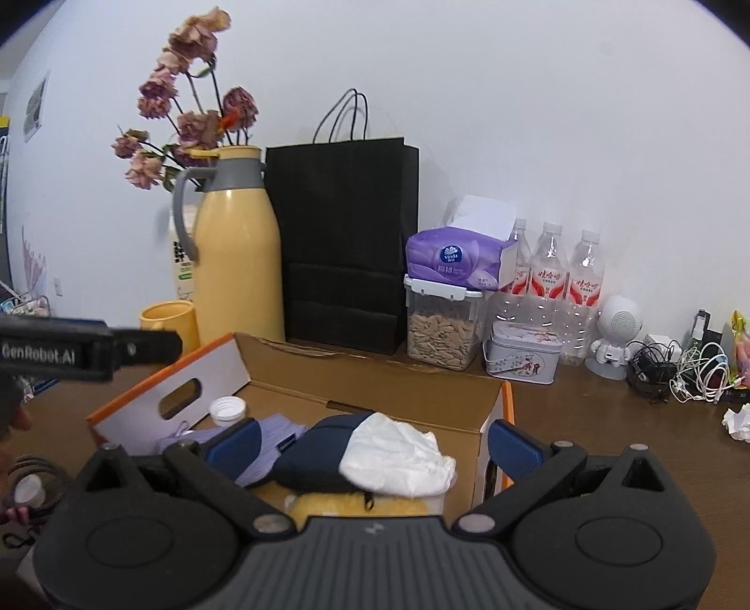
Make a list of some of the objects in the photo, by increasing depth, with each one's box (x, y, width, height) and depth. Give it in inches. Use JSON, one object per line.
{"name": "dried pink flower", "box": [139, 66, 39, 33], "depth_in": 13.7}
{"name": "white round lid", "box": [209, 396, 38, 26], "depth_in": 13.8}
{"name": "open cardboard box", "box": [86, 334, 427, 190], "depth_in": 15.9}
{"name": "dried pink flower", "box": [223, 87, 35, 45], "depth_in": 16.0}
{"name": "dried pink flower", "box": [177, 110, 43, 39], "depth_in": 16.1}
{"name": "yellow thermos jug", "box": [172, 146, 113, 197], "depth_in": 16.6}
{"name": "dried pink flower", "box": [137, 97, 34, 22], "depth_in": 17.1}
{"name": "purple tissue pack", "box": [405, 227, 112, 64], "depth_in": 17.2}
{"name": "dried pink flower", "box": [125, 150, 38, 40], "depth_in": 17.6}
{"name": "yellow mug", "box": [140, 300, 60, 56], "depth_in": 17.9}
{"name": "white round lid", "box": [543, 222, 19, 13], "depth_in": 18.8}
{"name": "clear plastic food container", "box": [404, 275, 85, 95], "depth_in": 18.8}
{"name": "dried pink flower", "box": [112, 135, 30, 24], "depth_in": 19.2}
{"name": "clear plastic bottle", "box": [525, 222, 44, 106], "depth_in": 19.2}
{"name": "black paper bag", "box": [264, 137, 155, 216], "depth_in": 19.5}
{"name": "clear plastic bottle", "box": [556, 230, 48, 136], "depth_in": 19.6}
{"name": "clear plastic bottle", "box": [490, 218, 41, 104], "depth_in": 20.6}

